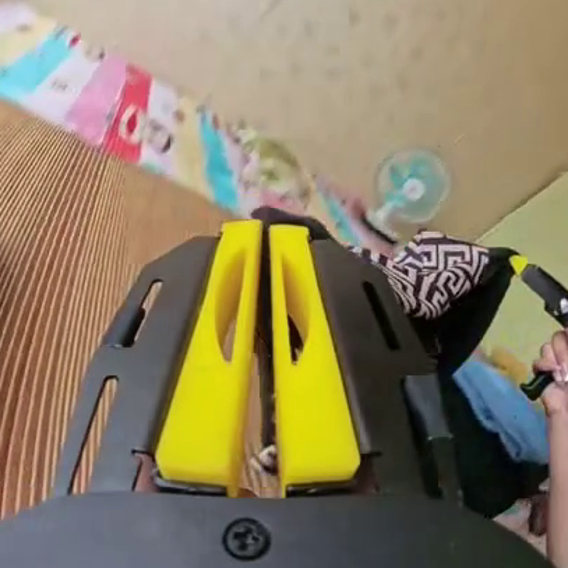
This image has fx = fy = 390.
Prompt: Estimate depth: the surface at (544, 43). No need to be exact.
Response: Roughly 5 feet from the viewpoint.

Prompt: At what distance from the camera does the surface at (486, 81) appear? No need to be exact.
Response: 6 feet from the camera.

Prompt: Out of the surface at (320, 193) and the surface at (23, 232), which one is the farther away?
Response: The surface at (320, 193), I'd say.

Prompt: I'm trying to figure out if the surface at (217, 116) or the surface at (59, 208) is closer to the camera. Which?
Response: The surface at (59, 208).

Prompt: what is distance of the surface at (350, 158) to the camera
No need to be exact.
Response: 6 feet.

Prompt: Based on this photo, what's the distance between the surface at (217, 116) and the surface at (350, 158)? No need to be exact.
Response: Around 2 feet, point to point.

